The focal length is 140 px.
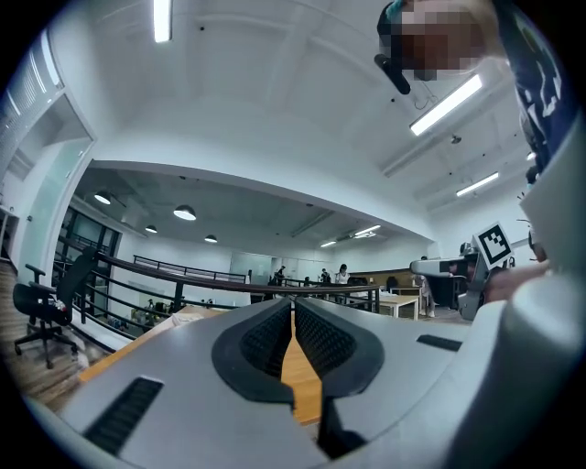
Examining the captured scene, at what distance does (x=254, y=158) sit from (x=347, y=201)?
4.901 feet

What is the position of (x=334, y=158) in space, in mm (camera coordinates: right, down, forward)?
(784, -1351, 2283)

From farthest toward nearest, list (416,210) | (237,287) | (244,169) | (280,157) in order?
(416,210) > (280,157) > (244,169) > (237,287)

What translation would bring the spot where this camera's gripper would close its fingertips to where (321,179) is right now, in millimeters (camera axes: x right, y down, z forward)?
(448, -839, 1869)

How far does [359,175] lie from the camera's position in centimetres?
242.4

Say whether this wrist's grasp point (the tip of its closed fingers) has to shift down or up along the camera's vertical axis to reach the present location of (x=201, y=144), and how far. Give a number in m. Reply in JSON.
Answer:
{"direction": "up", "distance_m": 1.198}

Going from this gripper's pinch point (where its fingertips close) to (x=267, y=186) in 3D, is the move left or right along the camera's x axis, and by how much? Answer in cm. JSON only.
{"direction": "left", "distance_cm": 30.0}

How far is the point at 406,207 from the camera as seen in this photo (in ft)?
9.463

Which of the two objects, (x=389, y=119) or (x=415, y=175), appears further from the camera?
(x=415, y=175)

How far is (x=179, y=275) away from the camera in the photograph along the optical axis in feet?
3.467

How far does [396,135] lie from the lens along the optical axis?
2.100 m

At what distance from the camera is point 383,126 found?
2.029 meters

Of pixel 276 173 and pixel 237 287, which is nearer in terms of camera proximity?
pixel 237 287

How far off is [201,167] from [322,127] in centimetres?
229.2

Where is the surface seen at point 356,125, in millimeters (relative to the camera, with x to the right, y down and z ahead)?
(1249, -2060, 2122)

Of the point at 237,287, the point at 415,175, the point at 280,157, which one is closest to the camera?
the point at 237,287

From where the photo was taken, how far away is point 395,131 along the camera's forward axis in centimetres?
203.5

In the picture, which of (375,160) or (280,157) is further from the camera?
(375,160)

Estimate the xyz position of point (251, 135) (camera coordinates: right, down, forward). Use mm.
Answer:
(-589, -1432, 1755)

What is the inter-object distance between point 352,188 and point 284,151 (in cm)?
128.6

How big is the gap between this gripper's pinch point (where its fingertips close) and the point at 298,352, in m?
0.652

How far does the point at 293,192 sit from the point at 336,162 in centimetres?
118.3

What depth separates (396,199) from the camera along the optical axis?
9.040ft

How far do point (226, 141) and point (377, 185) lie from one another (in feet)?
9.513

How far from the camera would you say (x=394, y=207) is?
2.604 metres

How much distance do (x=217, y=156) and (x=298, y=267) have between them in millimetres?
5739

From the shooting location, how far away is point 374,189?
2.504 meters
